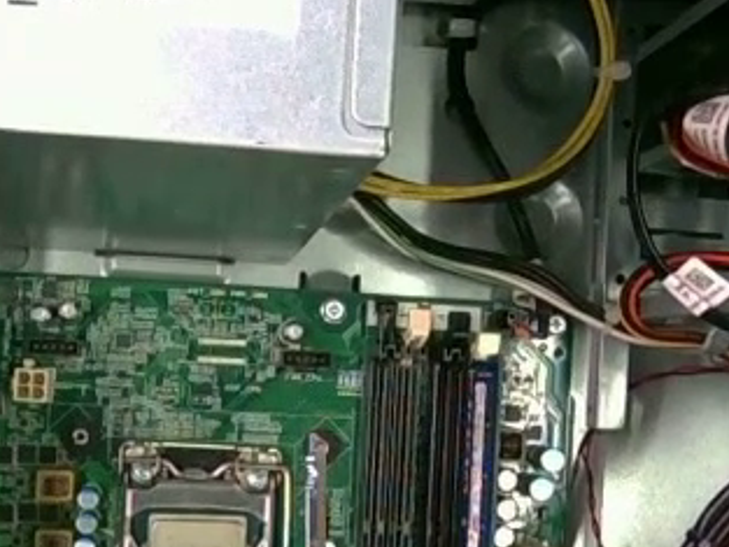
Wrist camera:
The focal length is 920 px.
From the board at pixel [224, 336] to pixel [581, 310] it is 11cm.
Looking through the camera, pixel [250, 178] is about 17cm away.
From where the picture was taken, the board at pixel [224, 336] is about 29cm away.
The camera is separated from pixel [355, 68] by 15cm.
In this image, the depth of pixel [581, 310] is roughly 30cm.
